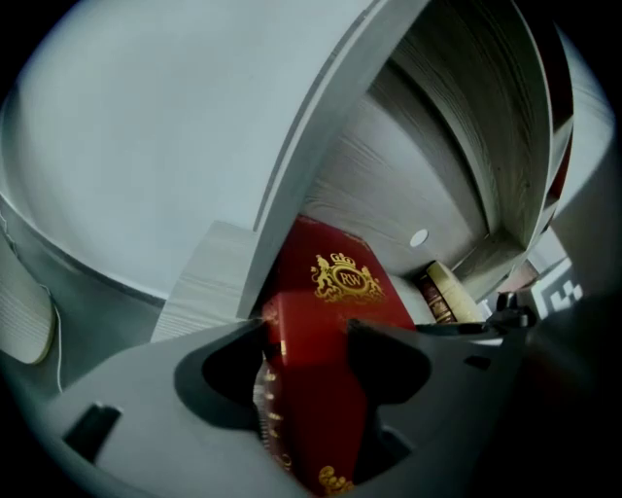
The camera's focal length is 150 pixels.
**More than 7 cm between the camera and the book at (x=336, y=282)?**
Yes.

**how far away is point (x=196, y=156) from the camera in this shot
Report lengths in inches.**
5.2 in, roughly.

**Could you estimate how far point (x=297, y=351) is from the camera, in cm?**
I'd estimate 7.8 cm.

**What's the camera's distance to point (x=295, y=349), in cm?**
Around 7.9 cm.

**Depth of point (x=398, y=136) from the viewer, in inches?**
Close to 5.5 in.

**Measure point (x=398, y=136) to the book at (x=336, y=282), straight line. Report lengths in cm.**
About 19.3 cm.

